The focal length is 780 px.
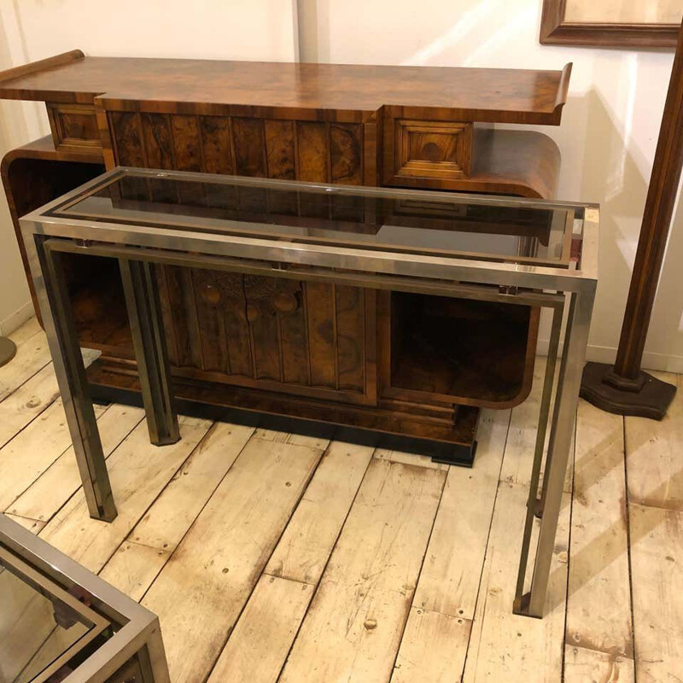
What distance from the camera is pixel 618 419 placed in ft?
8.92

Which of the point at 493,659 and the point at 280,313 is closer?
the point at 493,659

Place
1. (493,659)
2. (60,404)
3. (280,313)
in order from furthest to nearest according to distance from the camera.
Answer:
(60,404)
(280,313)
(493,659)

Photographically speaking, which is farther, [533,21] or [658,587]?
[533,21]

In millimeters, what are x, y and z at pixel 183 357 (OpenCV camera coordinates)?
(-532, 53, 2633)

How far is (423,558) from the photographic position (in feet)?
7.06

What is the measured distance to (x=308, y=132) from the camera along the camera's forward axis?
2119 mm

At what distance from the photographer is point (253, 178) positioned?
2117 mm

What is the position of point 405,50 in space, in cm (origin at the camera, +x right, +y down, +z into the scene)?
(21, -96, 259)

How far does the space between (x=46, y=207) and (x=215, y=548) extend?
1024 mm

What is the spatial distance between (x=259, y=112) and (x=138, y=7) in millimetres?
935

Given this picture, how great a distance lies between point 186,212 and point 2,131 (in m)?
1.60

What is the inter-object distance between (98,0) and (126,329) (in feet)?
3.77

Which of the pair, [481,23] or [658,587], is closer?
[658,587]

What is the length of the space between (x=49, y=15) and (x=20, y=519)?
1770 mm

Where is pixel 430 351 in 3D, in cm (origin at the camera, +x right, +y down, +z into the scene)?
(30, 3, 264)

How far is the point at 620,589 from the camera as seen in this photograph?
2049 millimetres

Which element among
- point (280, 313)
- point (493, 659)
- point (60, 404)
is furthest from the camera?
point (60, 404)

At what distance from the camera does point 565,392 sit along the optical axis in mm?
1676

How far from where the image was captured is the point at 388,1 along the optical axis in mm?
2527

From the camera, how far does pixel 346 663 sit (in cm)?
186

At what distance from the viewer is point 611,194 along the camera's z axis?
8.86 feet

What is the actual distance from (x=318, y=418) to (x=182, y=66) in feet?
4.08
